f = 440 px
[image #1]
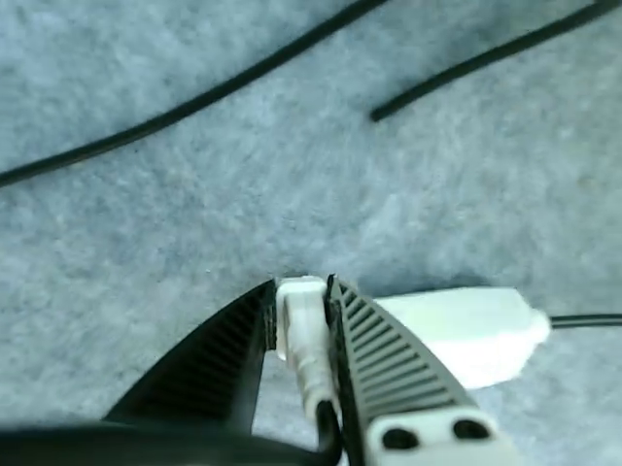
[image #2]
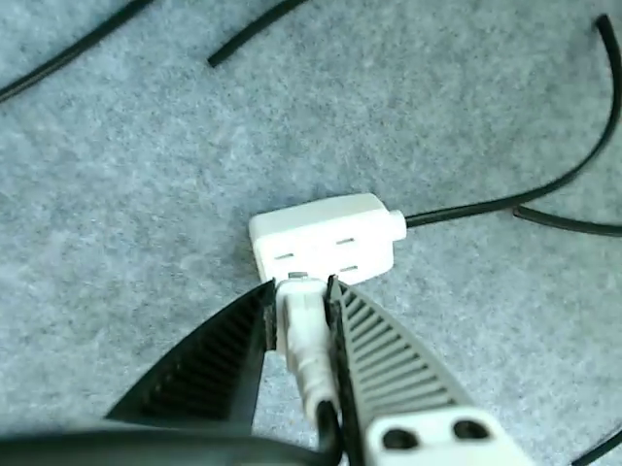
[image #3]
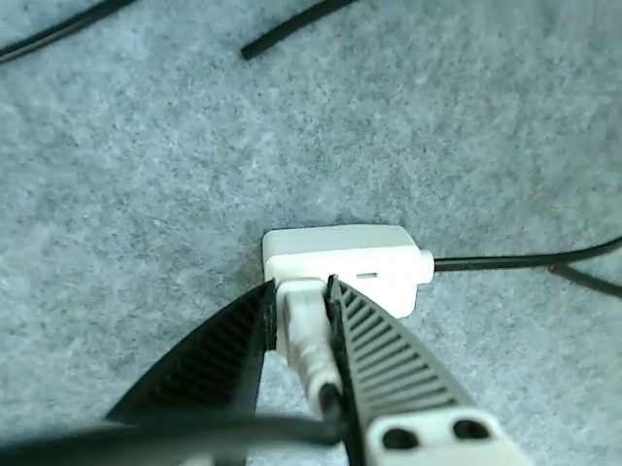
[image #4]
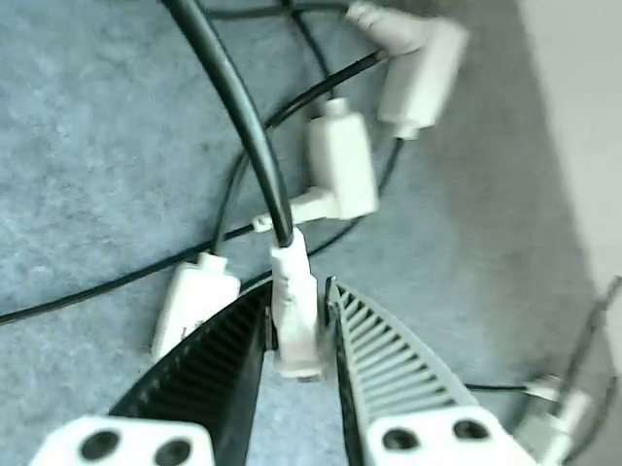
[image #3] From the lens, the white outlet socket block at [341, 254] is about 13.4 centimetres away.
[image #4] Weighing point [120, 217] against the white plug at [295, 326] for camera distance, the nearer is the white plug at [295, 326].
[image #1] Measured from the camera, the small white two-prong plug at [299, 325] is 11.6 centimetres away.
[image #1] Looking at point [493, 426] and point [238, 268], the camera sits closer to point [493, 426].
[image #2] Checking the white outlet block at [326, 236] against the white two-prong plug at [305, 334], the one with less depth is the white two-prong plug.
